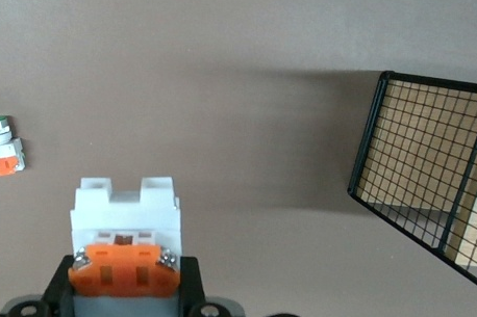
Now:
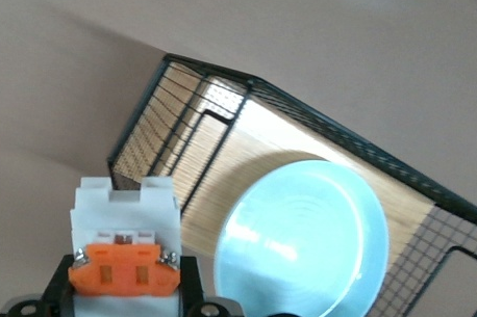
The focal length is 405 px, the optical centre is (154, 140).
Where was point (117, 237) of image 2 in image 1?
moved
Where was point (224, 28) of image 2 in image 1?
[434, 25]
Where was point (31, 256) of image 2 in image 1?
[296, 298]
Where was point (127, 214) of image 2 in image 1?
moved
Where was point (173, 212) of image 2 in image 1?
moved
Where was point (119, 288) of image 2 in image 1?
moved
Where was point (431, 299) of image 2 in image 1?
out of view
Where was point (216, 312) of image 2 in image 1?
on the gripper
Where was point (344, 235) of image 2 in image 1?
out of view
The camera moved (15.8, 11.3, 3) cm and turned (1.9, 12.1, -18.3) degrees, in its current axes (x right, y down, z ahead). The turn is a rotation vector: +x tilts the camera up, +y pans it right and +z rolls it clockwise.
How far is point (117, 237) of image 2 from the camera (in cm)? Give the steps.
Match in image 1: it moved, so can't triangulate
Depth by eye ≈ 14.1 cm
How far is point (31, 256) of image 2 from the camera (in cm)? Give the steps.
Match in image 1: (296, 298)
Lens distortion: small
Corrected for the turn = (296, 298) rotated by (-1.9, -12.1, 18.3) degrees = (152, 330)
Shift in x = 152 - 31 = 121 px
Pixels from centre = 152 - 154 = -2 px
Depth = (focal length × move right - pixels from centre × move ahead) / shift = (405 × 15.8 - (-2) × 3) / 121 = (6399 - (-6)) / 121 = 6405 / 121 = 52.9 cm
